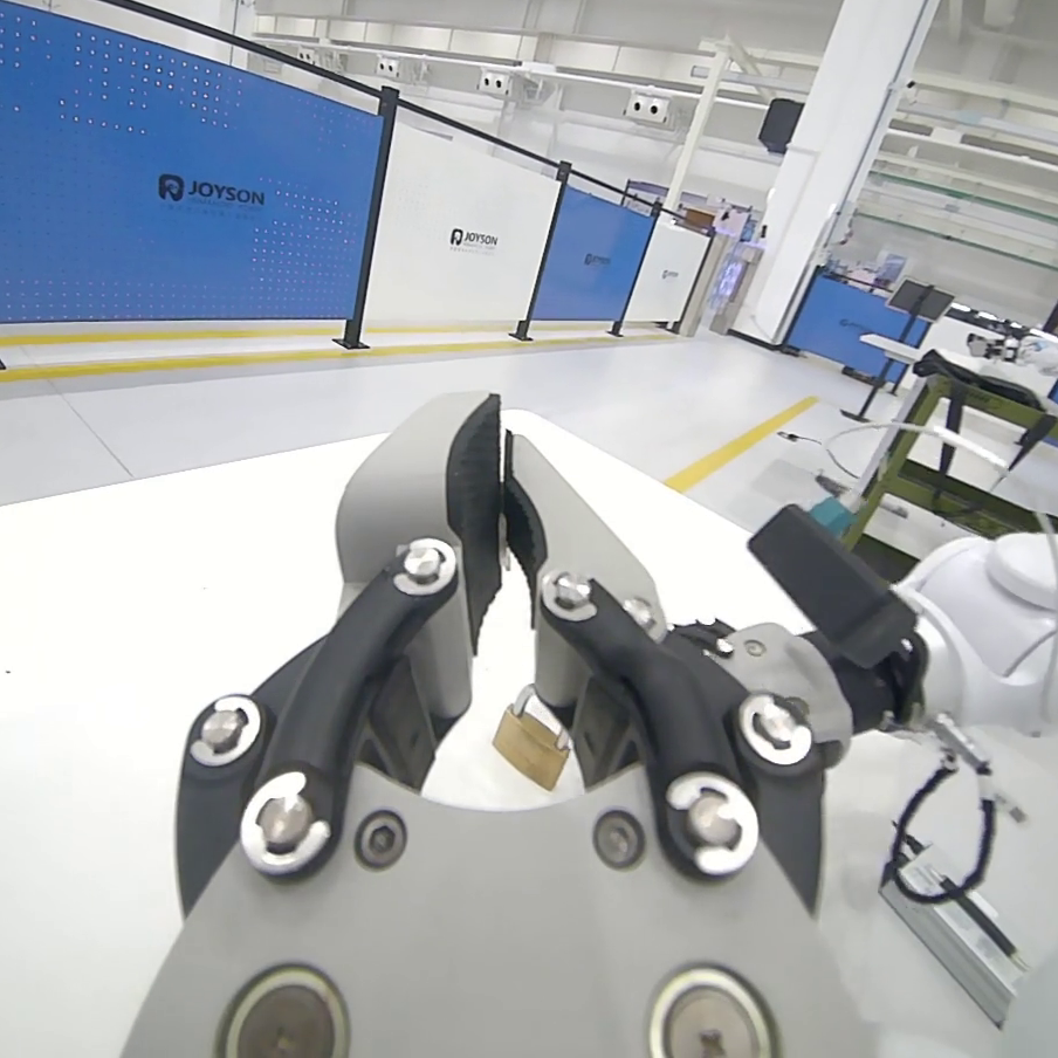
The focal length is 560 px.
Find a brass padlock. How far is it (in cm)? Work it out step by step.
Pixel: (530, 747)
Endpoints: (504, 711), (565, 762)
Span in the image = sqrt((565 - 504)^2 + (762 - 711)^2) = 80 px
True span ≈ 4.6 cm
Depth = focal length * true span / span in the image = 560 * 4.6 / 80 = 32.2 cm
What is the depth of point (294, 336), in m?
2.580
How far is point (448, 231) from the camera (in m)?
2.978
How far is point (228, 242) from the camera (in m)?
2.127
